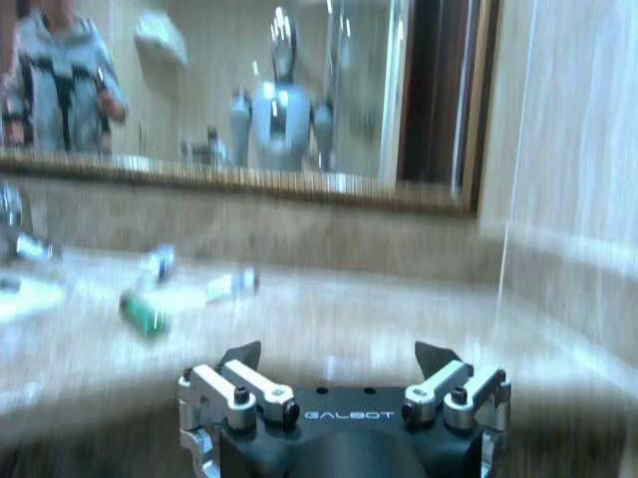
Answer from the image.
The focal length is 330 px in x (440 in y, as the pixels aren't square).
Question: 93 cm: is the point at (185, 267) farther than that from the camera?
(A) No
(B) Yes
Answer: A

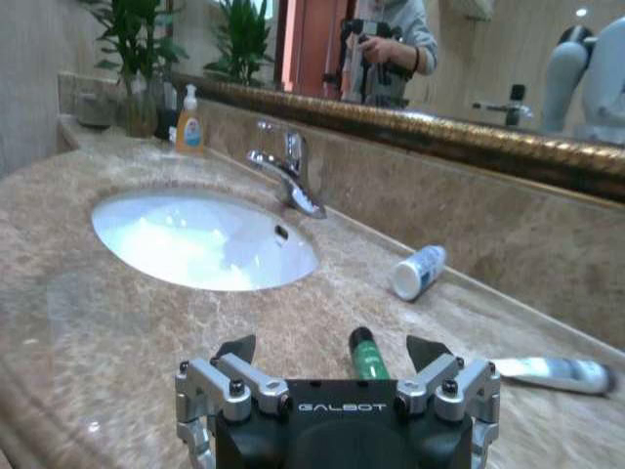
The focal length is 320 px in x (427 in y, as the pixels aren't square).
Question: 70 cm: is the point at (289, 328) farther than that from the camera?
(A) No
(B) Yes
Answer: A

